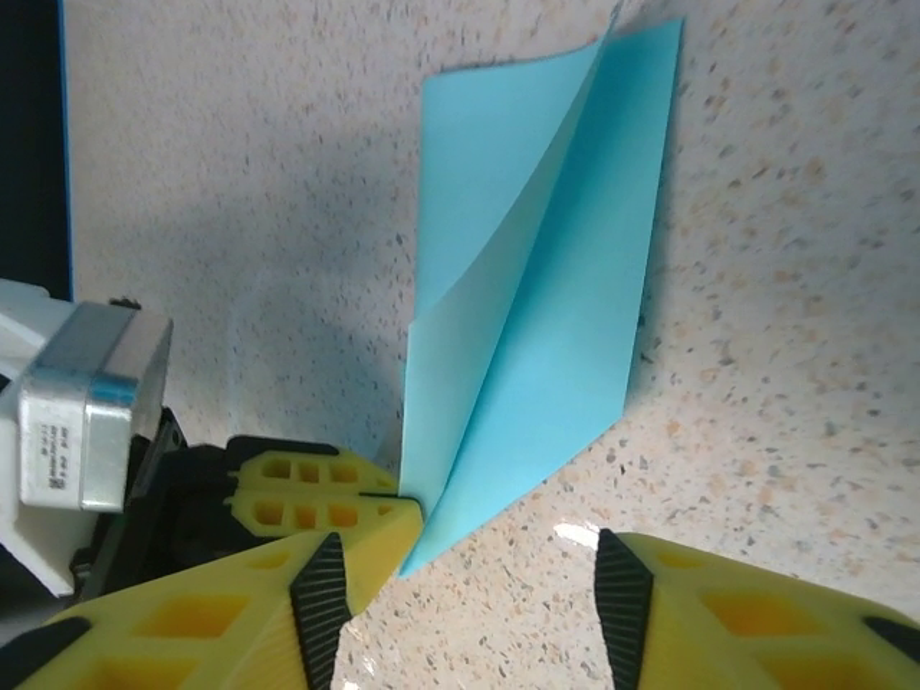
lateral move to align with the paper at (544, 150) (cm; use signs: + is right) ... 2.3
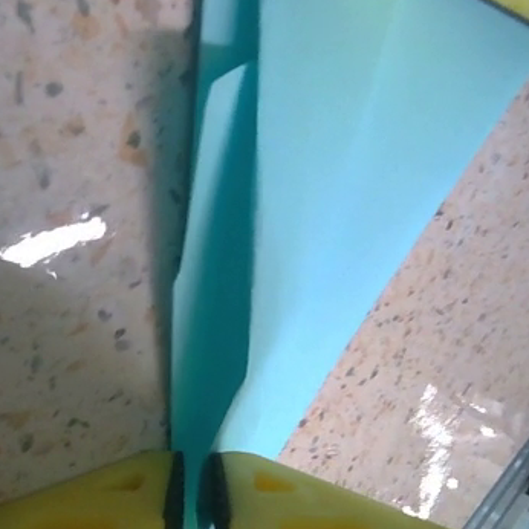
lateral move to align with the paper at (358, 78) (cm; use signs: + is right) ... 2.5
